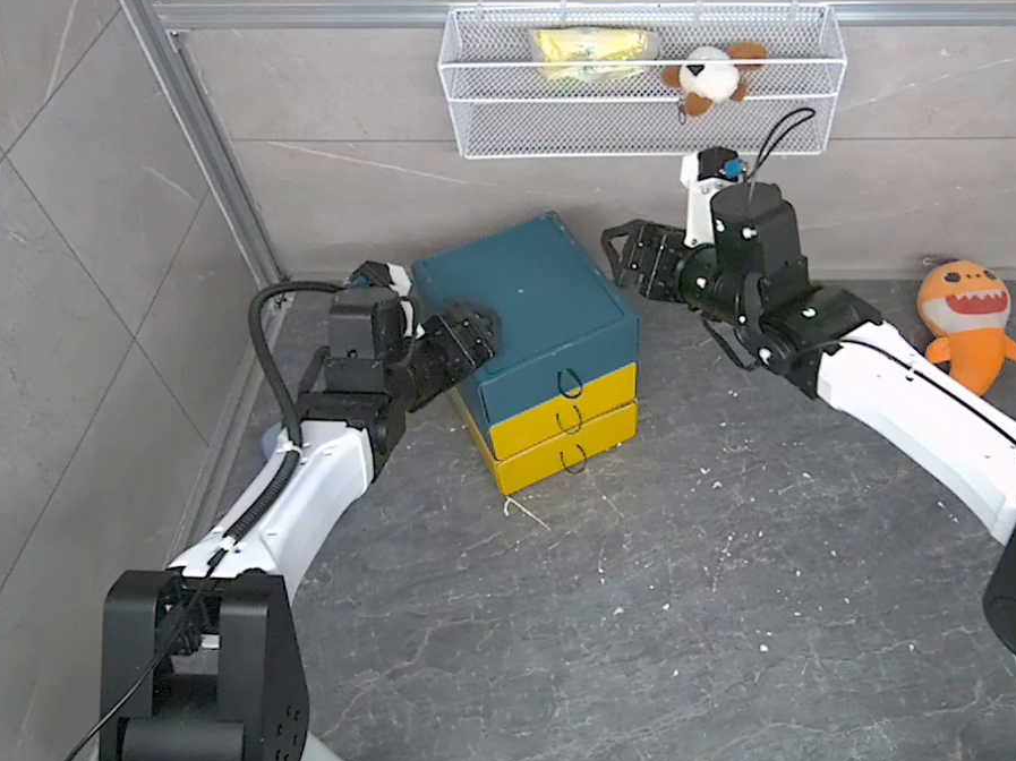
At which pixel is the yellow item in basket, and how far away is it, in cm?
(563, 54), 85.5 cm
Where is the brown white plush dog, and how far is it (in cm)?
(707, 77), 87.2 cm
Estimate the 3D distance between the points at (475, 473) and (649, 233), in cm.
43.4
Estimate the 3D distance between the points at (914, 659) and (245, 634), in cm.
69.2
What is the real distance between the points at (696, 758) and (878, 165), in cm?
77.1
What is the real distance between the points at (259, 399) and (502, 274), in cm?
43.2
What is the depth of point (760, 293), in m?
0.659
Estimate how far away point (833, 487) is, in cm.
101.1
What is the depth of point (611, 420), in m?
0.984
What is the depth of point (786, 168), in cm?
111.8
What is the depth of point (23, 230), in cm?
76.9
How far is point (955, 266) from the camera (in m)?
1.139
